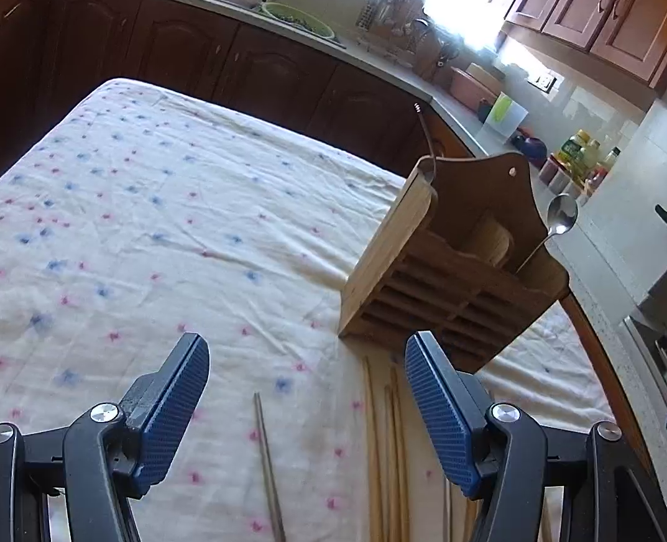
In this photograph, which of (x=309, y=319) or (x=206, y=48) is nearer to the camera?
(x=309, y=319)

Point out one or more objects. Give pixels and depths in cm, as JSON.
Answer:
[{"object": "wooden utensil holder", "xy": [447, 280], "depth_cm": 26.6}, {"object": "flowered tablecloth", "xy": [105, 236], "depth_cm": 25.7}, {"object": "spoon", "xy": [562, 211], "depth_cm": 29.6}]

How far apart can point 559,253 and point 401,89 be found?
0.856 meters

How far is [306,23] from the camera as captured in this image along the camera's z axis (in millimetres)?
1224

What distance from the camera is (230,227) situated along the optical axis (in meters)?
0.336

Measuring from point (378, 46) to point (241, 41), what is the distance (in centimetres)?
66.4

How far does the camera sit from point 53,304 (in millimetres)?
198

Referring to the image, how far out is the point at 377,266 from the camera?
28.5 cm

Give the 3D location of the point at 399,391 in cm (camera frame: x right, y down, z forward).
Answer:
(5.3, 9.6, 29.5)

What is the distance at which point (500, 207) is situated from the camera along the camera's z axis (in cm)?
29.4

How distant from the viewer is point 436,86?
155.2 centimetres

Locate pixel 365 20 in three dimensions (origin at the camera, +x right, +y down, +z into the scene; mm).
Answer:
(153, -1027, 1341)

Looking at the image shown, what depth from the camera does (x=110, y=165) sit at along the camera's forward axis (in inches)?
12.32

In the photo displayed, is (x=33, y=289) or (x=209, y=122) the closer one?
(x=33, y=289)

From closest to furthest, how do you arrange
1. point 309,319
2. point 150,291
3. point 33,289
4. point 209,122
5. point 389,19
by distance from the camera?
1. point 33,289
2. point 150,291
3. point 309,319
4. point 209,122
5. point 389,19

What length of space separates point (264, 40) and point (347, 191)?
2.890 ft

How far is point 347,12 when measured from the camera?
1.436 metres

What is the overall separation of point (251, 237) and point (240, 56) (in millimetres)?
1021
